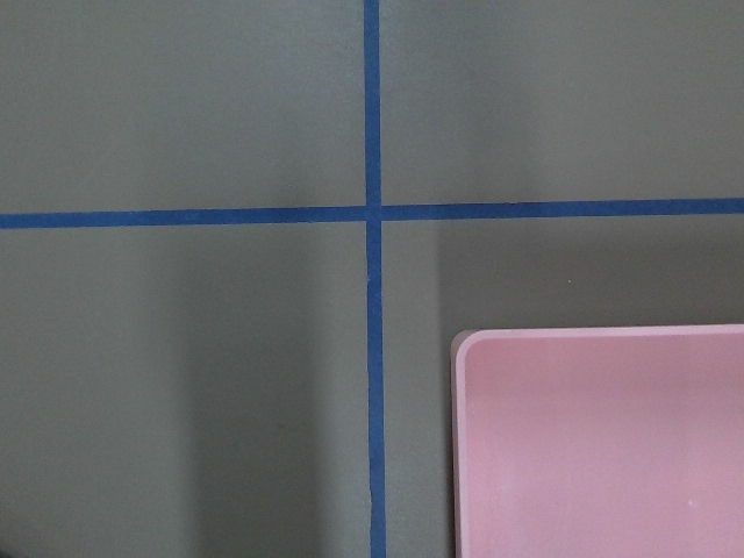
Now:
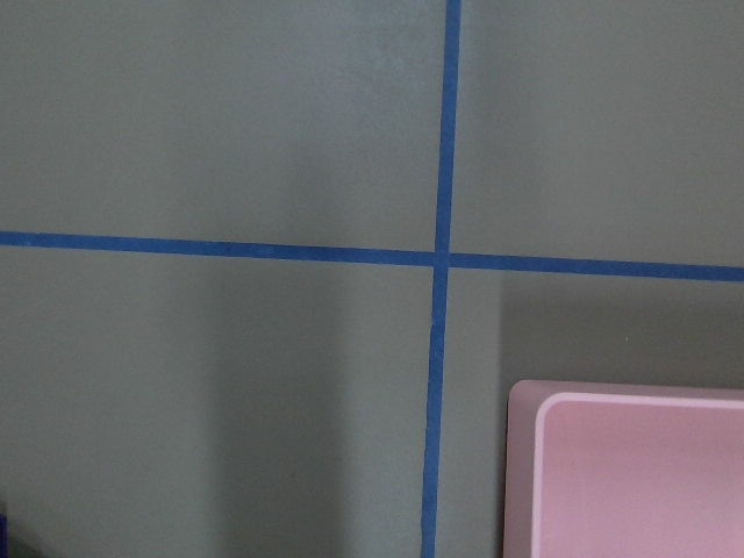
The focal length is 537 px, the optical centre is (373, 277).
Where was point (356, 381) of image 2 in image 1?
[293, 345]
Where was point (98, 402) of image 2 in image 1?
[31, 384]
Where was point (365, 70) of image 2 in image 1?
[281, 21]
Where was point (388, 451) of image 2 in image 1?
[331, 414]
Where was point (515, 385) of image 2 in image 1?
[454, 337]
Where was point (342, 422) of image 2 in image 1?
[282, 387]
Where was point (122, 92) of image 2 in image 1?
[31, 62]
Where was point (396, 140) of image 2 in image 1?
[319, 92]
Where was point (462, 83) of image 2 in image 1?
[382, 27]
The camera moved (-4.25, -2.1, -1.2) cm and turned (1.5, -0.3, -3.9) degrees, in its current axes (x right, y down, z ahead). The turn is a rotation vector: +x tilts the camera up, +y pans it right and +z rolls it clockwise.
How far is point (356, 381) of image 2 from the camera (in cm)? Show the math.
In image 1: (293, 345)
Lens distortion: small
Corrected for the turn = (293, 345) rotated by (-1.5, 0.3, 3.9) degrees = (291, 354)
Parallax in x = 291 − 356 = -65 px
Pixels from centre = 291 − 373 = -82 px
Depth = (focal length × move right − pixels from centre × move ahead) ÷ parallax = (537 × (-4.25) − (-82) × (-1.2)) ÷ (-65) = (-2282.25 − 98.4) ÷ (-65) = -2380.65 ÷ (-65) = 36.6 cm
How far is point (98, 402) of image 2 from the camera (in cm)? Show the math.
In image 1: (31, 384)
Lens distortion: small
Corrected for the turn = (31, 384) rotated by (-1.5, 0.3, 3.9) degrees = (26, 375)
Parallax in x = 26 − 98 = -72 px
Pixels from centre = 26 − 373 = -347 px
Depth = (focal length × move right − pixels from centre × move ahead) ÷ parallax = (537 × (-4.25) − (-347) × (-1.2)) ÷ (-72) = (-2282.25 − 416.4) ÷ (-72) = -2698.65 ÷ (-72) = 37.5 cm
